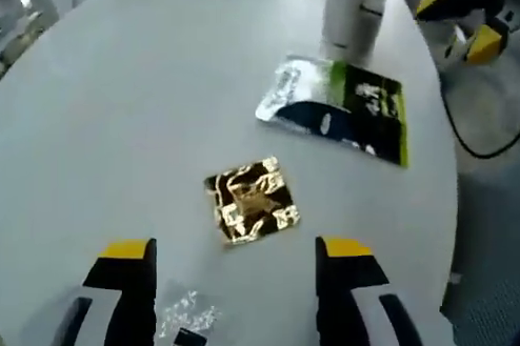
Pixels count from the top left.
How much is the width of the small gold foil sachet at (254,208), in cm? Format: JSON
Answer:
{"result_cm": 6.1}
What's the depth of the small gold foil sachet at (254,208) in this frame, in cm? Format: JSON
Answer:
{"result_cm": 16.7}
